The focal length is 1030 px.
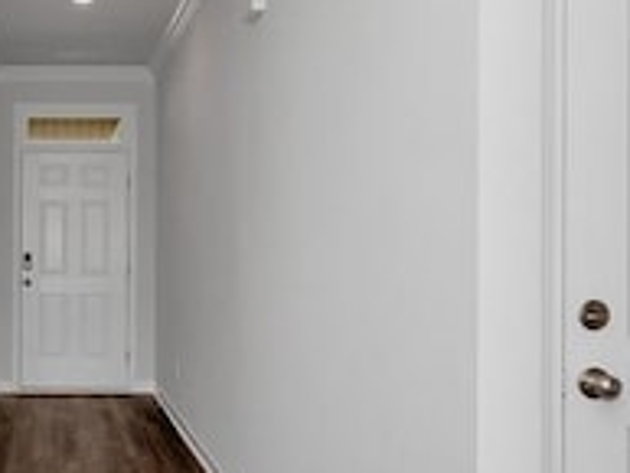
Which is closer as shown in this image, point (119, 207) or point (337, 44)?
point (337, 44)

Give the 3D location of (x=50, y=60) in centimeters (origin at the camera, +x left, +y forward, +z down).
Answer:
(200, 774, -136)

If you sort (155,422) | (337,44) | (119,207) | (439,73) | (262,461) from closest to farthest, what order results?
(439,73)
(337,44)
(262,461)
(155,422)
(119,207)

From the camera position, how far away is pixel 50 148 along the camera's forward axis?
808 centimetres

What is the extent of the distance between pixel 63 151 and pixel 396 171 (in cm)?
598

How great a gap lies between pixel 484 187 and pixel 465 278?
0.18 m

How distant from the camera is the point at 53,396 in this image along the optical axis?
786cm

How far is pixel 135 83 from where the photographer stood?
823 centimetres

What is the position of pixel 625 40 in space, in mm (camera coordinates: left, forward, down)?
(-566, 2254, -371)

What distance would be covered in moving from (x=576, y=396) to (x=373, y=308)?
0.64 meters

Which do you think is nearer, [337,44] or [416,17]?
[416,17]

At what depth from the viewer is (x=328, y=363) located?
3.13m

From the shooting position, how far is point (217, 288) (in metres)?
5.11

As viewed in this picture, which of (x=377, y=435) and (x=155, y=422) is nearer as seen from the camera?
(x=377, y=435)

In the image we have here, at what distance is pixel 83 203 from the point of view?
8.13 metres

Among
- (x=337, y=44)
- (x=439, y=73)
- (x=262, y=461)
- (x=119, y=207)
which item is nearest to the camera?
(x=439, y=73)

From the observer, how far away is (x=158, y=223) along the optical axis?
7.84 m

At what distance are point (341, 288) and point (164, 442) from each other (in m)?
3.55

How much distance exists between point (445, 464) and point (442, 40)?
2.85 feet

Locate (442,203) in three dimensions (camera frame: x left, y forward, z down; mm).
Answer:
(-241, 2271, -63)

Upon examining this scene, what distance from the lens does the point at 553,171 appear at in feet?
7.21

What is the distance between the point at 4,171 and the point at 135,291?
1425 millimetres

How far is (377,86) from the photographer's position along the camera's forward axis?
273cm
